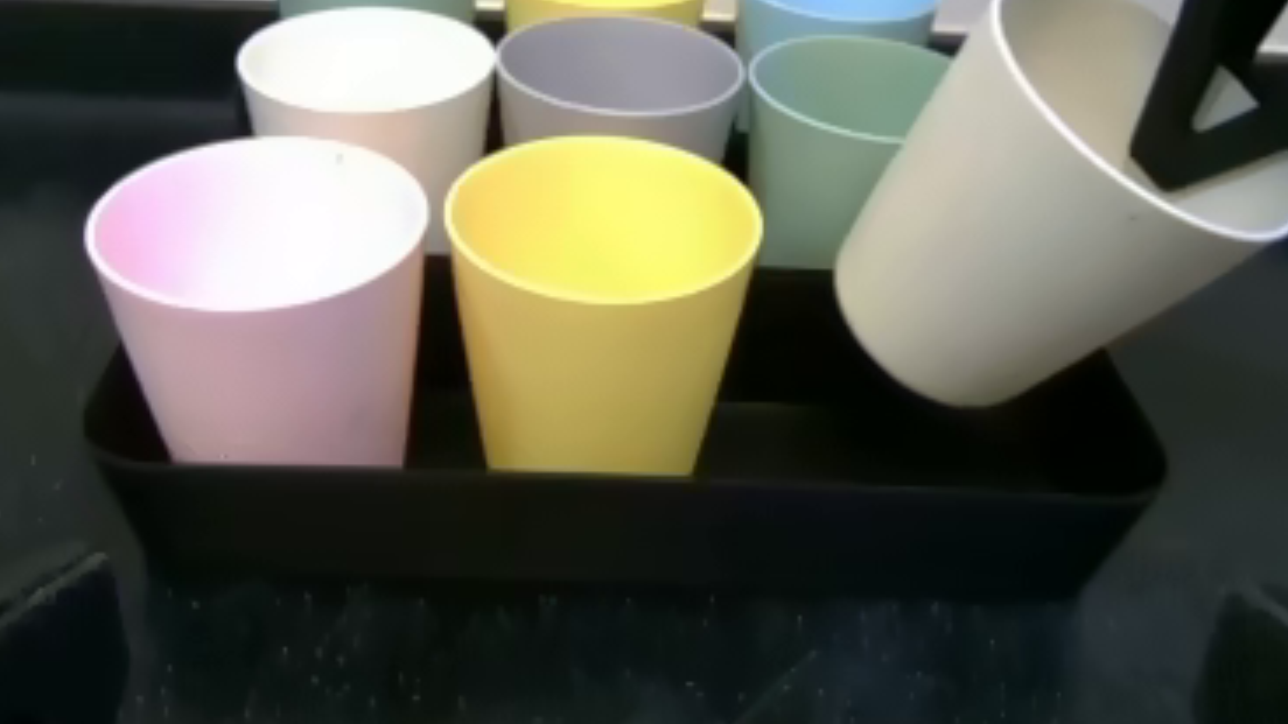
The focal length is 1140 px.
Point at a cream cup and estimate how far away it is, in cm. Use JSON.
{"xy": [1044, 197], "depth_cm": 24.3}
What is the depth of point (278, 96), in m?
0.330
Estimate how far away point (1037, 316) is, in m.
0.264
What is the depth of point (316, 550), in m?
0.283
